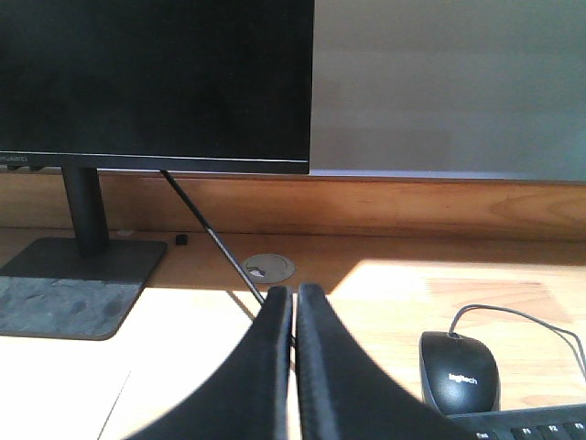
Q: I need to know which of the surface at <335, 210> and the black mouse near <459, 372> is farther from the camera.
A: the surface at <335, 210>
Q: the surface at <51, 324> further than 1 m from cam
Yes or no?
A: no
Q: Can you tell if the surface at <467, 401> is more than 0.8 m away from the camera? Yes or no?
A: no
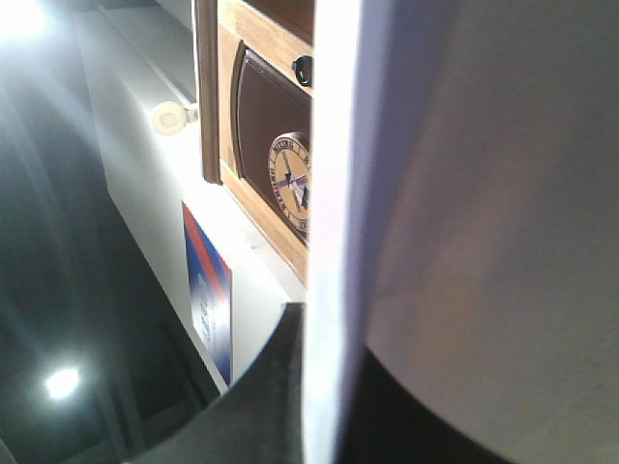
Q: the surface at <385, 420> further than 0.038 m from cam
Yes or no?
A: yes
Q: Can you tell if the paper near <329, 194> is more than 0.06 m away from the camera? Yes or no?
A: yes
